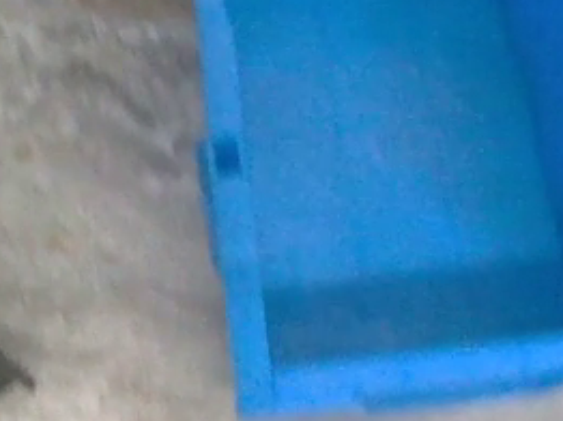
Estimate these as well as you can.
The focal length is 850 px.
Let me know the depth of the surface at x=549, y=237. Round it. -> It's 35 centimetres away.
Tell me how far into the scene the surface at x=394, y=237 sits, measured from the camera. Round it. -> About 35 centimetres from the camera.
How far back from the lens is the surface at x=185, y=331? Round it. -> Roughly 34 centimetres from the viewpoint.
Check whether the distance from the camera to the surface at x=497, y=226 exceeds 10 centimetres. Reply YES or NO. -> YES
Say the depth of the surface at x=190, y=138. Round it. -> About 37 centimetres from the camera.
